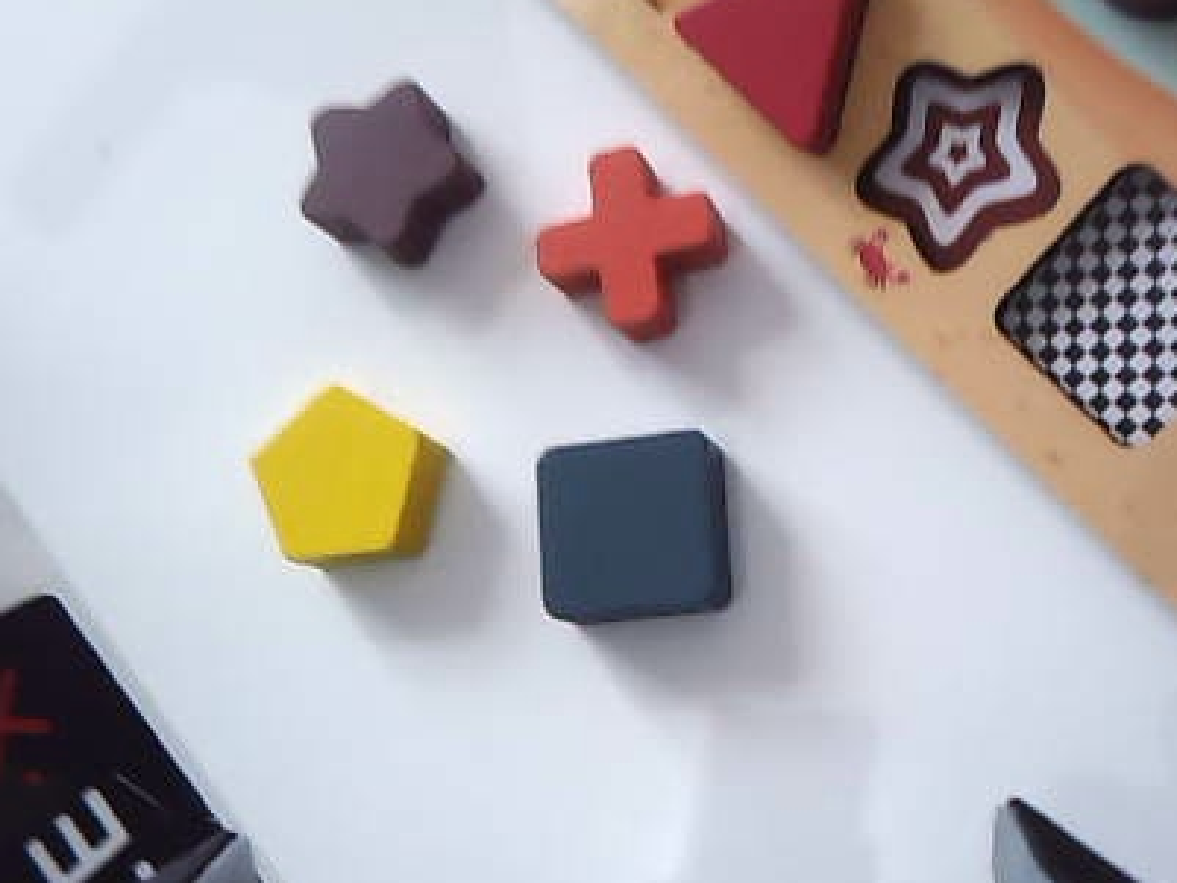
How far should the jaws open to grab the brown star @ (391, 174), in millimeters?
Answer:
Approx. 35mm
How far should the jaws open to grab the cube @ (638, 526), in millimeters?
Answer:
Approx. 36mm
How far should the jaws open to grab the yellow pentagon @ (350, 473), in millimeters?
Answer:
Approx. 38mm
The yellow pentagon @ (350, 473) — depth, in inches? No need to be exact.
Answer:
Approx. 11in
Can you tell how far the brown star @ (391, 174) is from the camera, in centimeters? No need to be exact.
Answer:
Approx. 27cm
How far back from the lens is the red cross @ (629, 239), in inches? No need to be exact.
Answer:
Approx. 10in
